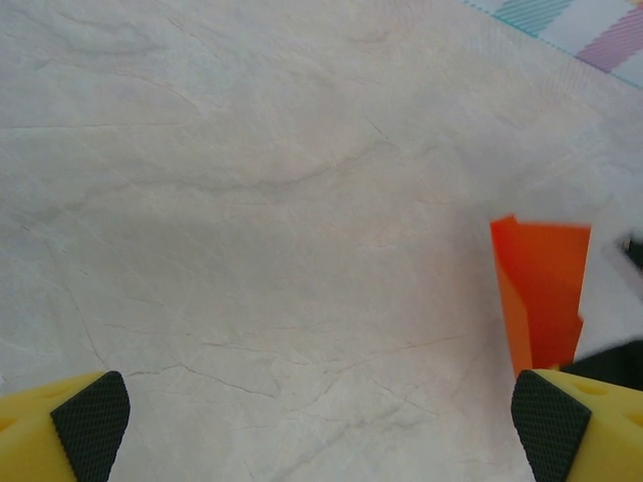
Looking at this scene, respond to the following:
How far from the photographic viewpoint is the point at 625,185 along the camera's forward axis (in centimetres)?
52.1

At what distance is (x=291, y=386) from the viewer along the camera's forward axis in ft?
0.81

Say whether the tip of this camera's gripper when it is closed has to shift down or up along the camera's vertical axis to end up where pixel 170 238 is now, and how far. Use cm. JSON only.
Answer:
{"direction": "up", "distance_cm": 3.8}

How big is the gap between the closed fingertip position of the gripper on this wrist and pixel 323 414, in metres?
0.17

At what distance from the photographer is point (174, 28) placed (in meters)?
0.31

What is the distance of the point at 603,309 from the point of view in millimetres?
407

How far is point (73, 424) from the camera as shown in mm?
74

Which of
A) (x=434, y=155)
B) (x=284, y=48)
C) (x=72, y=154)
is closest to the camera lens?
(x=72, y=154)

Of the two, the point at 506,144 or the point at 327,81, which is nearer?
the point at 327,81

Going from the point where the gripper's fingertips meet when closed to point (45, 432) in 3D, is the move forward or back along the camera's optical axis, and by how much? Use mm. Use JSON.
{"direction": "back", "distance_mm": 26}

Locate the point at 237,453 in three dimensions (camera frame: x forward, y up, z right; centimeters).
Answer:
(22.2, -12.0, -4.4)

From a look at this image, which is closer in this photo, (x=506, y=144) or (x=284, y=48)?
(x=284, y=48)

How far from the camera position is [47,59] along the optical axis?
257 mm

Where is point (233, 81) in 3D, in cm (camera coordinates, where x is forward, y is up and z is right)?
(31.4, 12.8, -6.6)

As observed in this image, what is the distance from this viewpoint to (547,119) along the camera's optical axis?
0.50 m

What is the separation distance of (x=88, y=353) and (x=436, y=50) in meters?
0.45

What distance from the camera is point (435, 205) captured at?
35.8 cm

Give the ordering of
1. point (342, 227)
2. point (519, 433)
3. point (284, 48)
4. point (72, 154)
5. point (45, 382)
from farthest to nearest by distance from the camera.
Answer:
point (284, 48) > point (342, 227) > point (72, 154) > point (45, 382) > point (519, 433)

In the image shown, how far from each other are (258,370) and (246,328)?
0.03 meters

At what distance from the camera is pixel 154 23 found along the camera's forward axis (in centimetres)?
30.2

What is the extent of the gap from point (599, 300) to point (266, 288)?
14.22 inches

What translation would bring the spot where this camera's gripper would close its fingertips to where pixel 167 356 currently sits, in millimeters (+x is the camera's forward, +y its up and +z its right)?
(132, -30, -86)

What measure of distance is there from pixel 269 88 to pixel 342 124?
0.07 meters

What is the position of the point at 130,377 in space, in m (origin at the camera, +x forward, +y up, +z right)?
(0.213, -0.073, -0.101)

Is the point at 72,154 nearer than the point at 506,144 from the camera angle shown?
Yes

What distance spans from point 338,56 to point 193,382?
0.31 metres

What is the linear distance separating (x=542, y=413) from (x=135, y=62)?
1.037 feet
